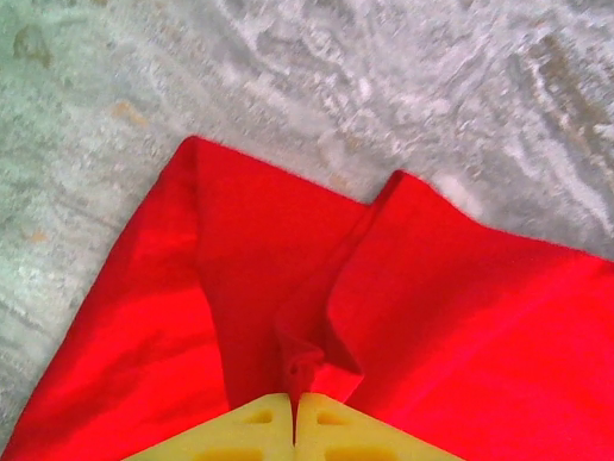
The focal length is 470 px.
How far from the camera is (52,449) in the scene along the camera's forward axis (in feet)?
0.586

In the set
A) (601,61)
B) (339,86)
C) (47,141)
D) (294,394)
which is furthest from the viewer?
(601,61)

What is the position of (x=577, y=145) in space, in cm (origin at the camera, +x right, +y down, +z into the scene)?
(14.5, -4.5, 25.6)

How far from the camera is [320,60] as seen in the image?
214 mm

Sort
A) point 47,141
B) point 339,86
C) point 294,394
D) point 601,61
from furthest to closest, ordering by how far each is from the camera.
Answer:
point 601,61, point 339,86, point 47,141, point 294,394

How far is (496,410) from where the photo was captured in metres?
0.241

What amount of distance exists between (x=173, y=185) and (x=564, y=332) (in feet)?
0.699

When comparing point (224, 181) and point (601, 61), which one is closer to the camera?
point (224, 181)

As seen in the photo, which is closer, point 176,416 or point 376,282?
point 176,416

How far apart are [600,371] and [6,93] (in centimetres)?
31.8

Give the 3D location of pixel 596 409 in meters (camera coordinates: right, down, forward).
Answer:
(0.160, 0.099, 0.259)

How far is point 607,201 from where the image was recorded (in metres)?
0.264

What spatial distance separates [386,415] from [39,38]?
216 mm

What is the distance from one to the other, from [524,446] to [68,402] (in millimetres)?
227

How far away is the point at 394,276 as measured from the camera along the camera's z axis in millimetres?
223

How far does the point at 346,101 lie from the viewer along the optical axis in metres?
0.218

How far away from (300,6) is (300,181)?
0.256 ft

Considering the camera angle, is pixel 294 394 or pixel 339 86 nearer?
pixel 294 394

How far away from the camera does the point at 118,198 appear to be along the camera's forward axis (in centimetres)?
19.2

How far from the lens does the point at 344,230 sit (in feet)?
0.708

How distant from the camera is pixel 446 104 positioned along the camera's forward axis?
0.233 meters

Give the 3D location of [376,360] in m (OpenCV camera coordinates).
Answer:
(0.032, 0.060, 0.216)

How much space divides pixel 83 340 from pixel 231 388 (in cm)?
6.4
